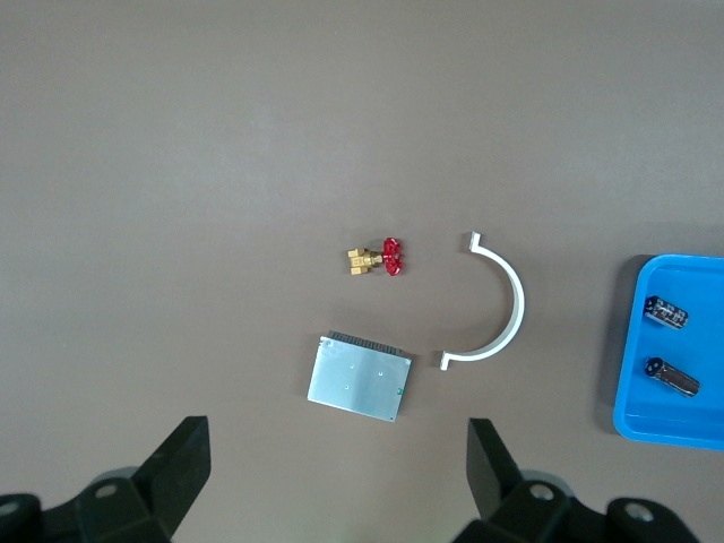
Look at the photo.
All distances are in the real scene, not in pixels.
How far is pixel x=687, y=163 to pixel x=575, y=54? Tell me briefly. They're about 20.6 centimetres apart.
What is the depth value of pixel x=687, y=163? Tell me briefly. Somewhere near 57.4 centimetres.
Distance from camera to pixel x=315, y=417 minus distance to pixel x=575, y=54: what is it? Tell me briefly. by 10.5 centimetres
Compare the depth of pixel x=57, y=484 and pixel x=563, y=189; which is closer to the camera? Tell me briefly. Looks like pixel x=563, y=189.
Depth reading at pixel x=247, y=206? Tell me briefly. 63.0 centimetres.
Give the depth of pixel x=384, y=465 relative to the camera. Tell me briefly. 67.3 centimetres from the camera.
